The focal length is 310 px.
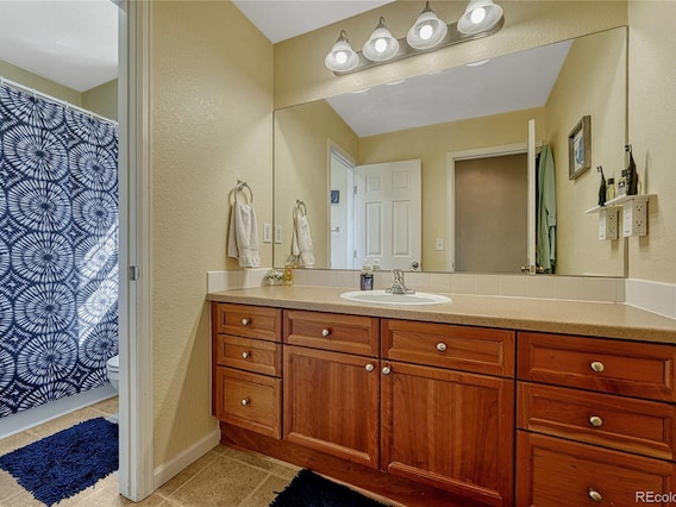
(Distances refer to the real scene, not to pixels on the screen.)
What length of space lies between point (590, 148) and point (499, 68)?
0.58m

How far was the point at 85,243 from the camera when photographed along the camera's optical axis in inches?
84.1

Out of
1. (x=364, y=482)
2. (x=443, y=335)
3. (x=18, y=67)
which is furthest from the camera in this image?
(x=18, y=67)

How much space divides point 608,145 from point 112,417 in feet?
9.92

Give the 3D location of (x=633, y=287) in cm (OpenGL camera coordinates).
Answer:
(117, -13, -126)

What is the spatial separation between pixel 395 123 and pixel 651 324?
4.69 ft

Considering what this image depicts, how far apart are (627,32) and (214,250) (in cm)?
209

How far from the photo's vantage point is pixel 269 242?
6.74 ft

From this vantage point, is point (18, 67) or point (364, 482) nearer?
point (364, 482)

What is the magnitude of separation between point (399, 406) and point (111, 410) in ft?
6.55

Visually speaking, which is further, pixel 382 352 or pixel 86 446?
pixel 86 446

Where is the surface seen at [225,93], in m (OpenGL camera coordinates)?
(-0.62, 0.88, -1.71)

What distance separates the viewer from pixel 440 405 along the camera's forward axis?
1112 millimetres

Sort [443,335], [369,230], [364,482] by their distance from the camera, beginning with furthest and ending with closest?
[369,230]
[364,482]
[443,335]

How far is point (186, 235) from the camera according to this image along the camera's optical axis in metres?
1.47

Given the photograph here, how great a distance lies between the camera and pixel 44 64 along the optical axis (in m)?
2.32

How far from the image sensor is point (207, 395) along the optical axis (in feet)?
5.24

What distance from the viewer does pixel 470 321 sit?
1048mm

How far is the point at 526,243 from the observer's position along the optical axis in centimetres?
153

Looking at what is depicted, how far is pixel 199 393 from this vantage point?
1.55m

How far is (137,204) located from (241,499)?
4.19 ft

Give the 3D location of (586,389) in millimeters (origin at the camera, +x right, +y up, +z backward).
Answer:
(725, -399, -929)
